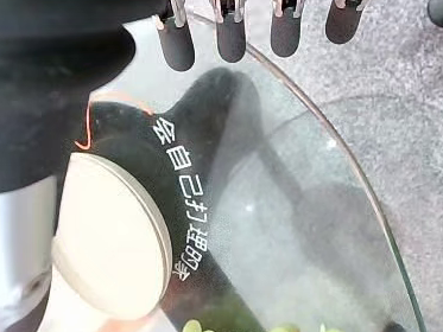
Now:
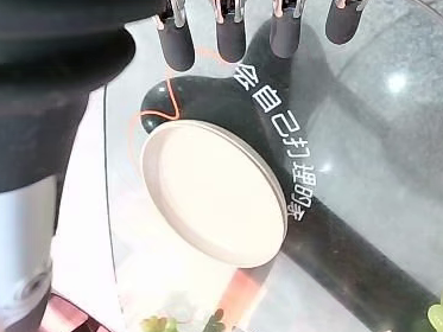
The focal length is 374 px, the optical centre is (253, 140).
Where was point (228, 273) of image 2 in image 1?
[100, 319]
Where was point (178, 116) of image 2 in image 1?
[89, 148]
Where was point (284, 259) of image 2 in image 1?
[160, 315]
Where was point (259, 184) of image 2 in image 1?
[150, 238]
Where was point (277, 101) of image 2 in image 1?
[187, 163]
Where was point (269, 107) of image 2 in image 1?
[179, 166]
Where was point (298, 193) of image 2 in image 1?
[188, 255]
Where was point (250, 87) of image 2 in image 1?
[165, 142]
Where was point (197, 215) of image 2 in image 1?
[82, 251]
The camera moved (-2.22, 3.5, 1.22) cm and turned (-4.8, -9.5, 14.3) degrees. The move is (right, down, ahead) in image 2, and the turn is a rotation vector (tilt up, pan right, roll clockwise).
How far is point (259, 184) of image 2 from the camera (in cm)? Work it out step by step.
In image 1: (150, 238)
Lens distortion: small
Corrected for the turn = (150, 238) rotated by (4.8, 9.5, -14.3) degrees = (237, 217)
Shift in y = 217 - 184 = 33 px
Pixels from centre = 217 - 140 = 77 px
Depth = (focal length * move down - pixels from centre * move ahead) / shift = (374 * 3.5 - 77 * 1.22) / 33 = (1309 - 93.94) / 33 = 1215.06 / 33 = 36.8 cm
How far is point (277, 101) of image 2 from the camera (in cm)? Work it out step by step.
In image 1: (187, 163)
Lens distortion: small
Corrected for the turn = (187, 163) rotated by (4.8, 9.5, -14.3) degrees = (253, 139)
Shift in y = 139 - 101 = 38 px
Pixels from centre = 139 - 140 = -1 px
Depth = (focal length * move down - pixels from centre * move ahead) / shift = (374 * 3.5 - (-1) * 1.22) / 38 = (1309 - (-1.22)) / 38 = 1310.22 / 38 = 34.5 cm
